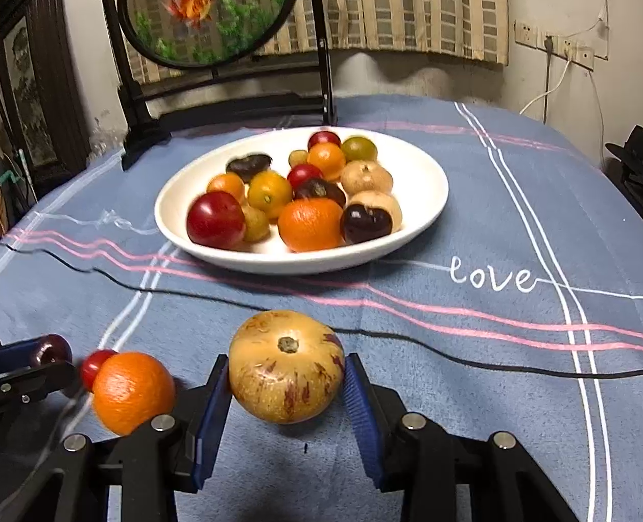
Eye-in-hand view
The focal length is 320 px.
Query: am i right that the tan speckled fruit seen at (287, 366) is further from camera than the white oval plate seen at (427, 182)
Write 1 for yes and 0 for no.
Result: 0
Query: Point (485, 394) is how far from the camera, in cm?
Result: Around 13.5 cm.
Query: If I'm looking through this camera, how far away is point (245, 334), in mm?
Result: It's 115 mm away.
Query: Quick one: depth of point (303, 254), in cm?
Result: 17.3 cm or so.
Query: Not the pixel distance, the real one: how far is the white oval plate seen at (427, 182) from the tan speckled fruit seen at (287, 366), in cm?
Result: It comes to 21.7 cm.
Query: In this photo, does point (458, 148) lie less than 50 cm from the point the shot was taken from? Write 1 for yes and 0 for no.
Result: 1
